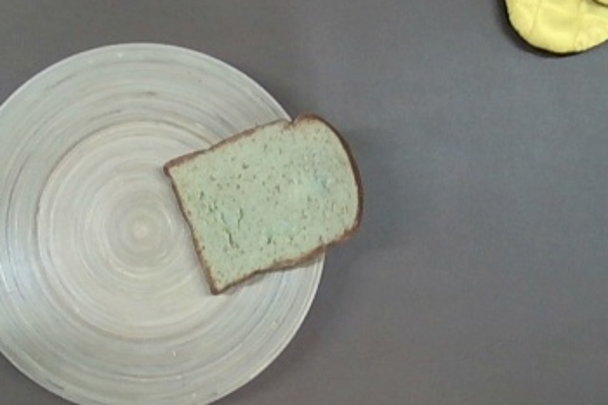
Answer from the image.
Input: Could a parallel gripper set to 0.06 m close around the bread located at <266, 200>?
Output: no
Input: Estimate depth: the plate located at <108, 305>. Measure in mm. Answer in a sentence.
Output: Relative to the camera, the plate located at <108, 305> sits at a depth of 575 mm.
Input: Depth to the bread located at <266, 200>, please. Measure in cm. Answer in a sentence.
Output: The z-distance from the camera to the bread located at <266, 200> is 52.4 cm.
